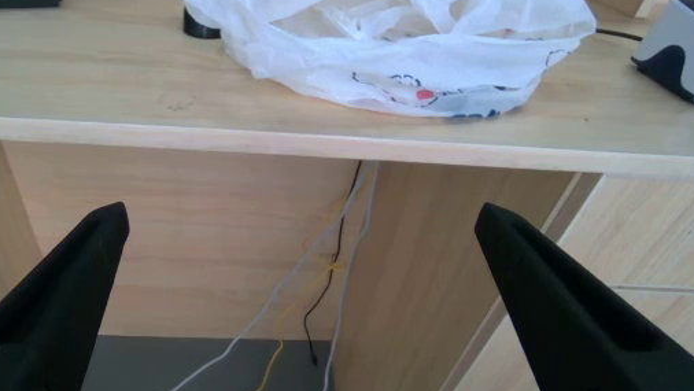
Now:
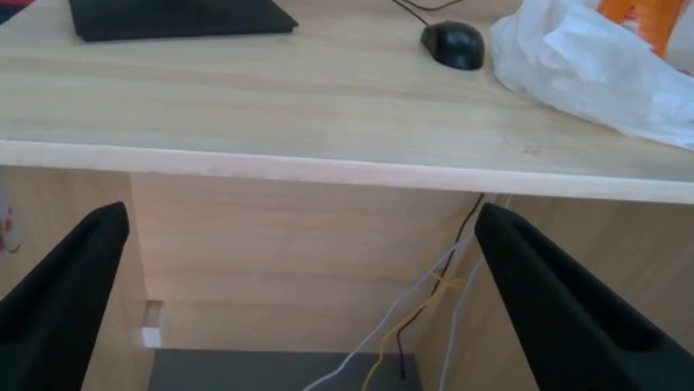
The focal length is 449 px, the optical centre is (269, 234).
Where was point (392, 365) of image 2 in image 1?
[300, 352]
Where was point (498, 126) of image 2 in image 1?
[164, 85]
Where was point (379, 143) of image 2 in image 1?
[16, 97]
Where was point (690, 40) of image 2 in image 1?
[427, 11]
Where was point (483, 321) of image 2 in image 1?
[363, 306]
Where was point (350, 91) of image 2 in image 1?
[40, 54]
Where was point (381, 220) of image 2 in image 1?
[262, 203]
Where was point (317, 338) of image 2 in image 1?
[227, 323]
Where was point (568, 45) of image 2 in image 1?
[208, 5]
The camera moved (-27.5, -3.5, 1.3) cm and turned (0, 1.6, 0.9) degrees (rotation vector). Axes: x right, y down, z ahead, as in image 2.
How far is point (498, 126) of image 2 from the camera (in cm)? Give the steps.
Same point in image 1: (164, 85)
Lens distortion: small
Without the rotation = (164, 85) rotated by (0, -1.6, -0.9) degrees = (148, 86)
Parallax in x = 148 − 498 = -350 px
Pixels from centre = 148 − 269 = -121 px
Depth = (focal length × move right − pixels from centre × move ahead) ÷ parallax = (449 × (-27.5) − (-121) × 1.3) ÷ (-350) = (-12347.5 − (-157.3)) ÷ (-350) = -12190.2 ÷ (-350) = 34.8 cm
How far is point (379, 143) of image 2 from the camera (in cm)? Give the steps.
Same point in image 1: (16, 97)
Lens distortion: small
Without the rotation = (16, 97) rotated by (0, -1.6, -0.9) degrees = (-3, 99)
Parallax in x = -3 − 379 = -382 px
Pixels from centre = -3 − 269 = -272 px
Depth = (focal length × move right − pixels from centre × move ahead) ÷ parallax = (449 × (-27.5) − (-272) × 1.3) ÷ (-382) = (-12347.5 − (-353.6)) ÷ (-382) = -11993.9 ÷ (-382) = 31.4 cm
